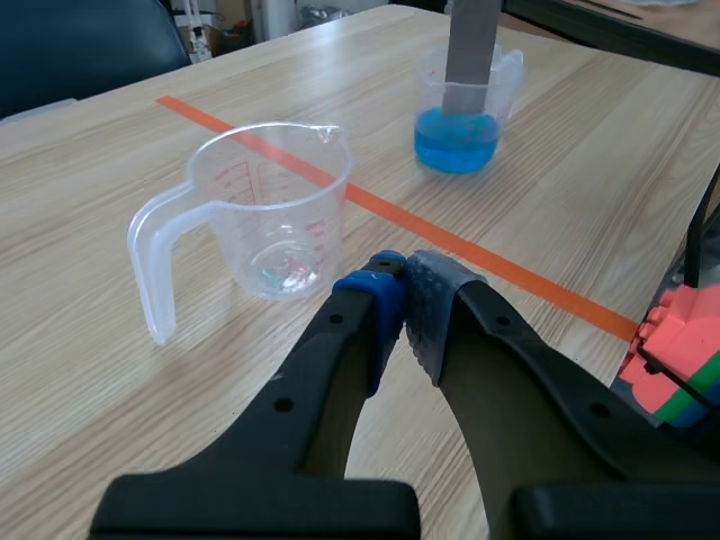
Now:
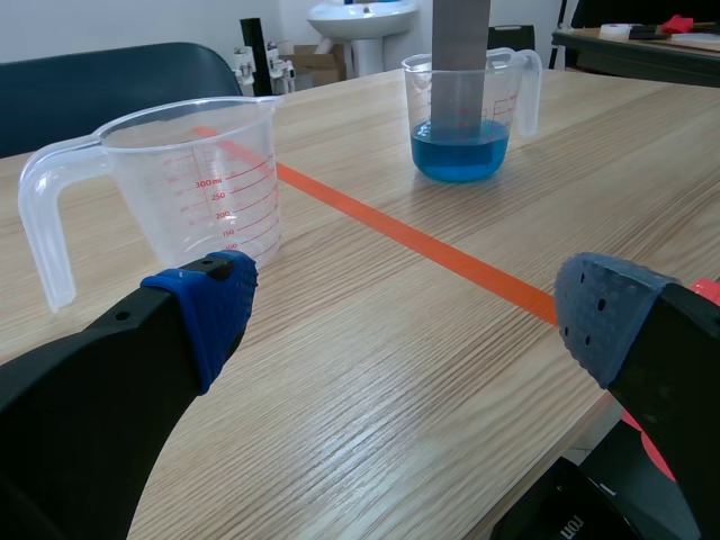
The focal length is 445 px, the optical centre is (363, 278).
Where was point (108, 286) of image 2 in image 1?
[188, 307]
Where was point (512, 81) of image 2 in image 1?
[509, 89]
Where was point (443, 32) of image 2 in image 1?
[457, 44]
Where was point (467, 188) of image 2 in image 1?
[467, 179]
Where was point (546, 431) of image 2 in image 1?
hidden
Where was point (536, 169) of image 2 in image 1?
[516, 156]
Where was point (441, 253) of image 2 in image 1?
[471, 252]
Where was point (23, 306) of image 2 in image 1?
[114, 336]
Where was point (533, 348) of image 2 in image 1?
[565, 335]
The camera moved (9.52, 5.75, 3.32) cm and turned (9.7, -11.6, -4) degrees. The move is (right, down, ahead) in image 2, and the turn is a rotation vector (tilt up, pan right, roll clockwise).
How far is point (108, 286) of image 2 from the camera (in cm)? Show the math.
Same point in image 1: (188, 307)
Lens distortion: small
Corrected for the turn = (188, 307) rotated by (-9.7, 11.6, 4) degrees = (279, 372)
Parallax in x = 279 − 108 = 171 px
Pixels from centre = 279 − 363 = -84 px
Depth = (focal length × move right − pixels from centre × move ahead) ÷ parallax = (445 × 9.52 − (-84) × 3.32) ÷ 171 = (4236.4 − (-278.88)) ÷ 171 = 4515.28 ÷ 171 = 26.4 cm
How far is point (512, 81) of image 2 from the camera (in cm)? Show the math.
Same point in image 1: (509, 89)
Lens distortion: small
Corrected for the turn = (509, 89) rotated by (-9.7, 11.6, 4) degrees = (617, 174)
Parallax in x = 617 − 512 = 105 px
Pixels from centre = 617 − 363 = 254 px
Depth = (focal length × move right − pixels from centre × move ahead) ÷ parallax = (445 × 9.52 − 254 × 3.32) ÷ 105 = (4236.4 − 843.28) ÷ 105 = 3393.12 ÷ 105 = 32.3 cm
